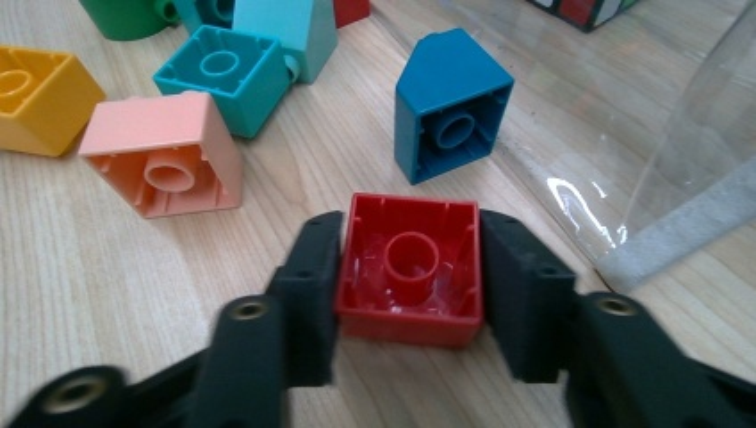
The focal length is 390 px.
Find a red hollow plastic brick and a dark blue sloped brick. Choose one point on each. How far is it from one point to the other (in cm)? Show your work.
Red hollow plastic brick: pixel (410, 268), depth ≈ 9.4 cm
Dark blue sloped brick: pixel (451, 102), depth ≈ 10.5 cm
Offset in the image plane ≈ 4.5 cm
Depth offset = 10.5 - 9.4 = 1.1 cm
Total distance = sqrt(offset in the image plane^2 + depth offset^2) = sqrt(4.5^2 + 1.1^2) = 4.6 cm
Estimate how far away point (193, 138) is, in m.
0.100
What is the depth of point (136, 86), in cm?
15.9
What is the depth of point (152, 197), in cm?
12.2
